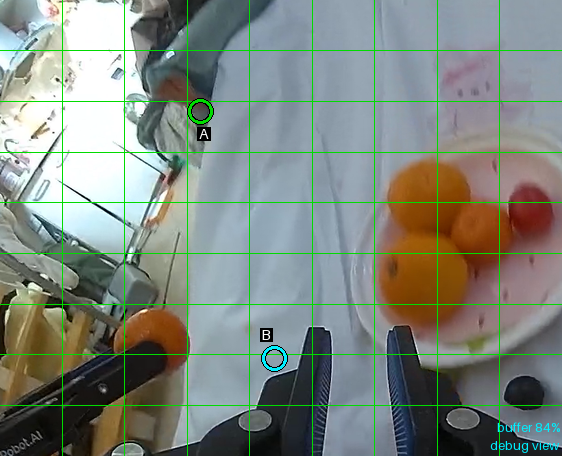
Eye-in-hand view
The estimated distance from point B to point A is 16.5 inches.
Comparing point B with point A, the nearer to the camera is point B.
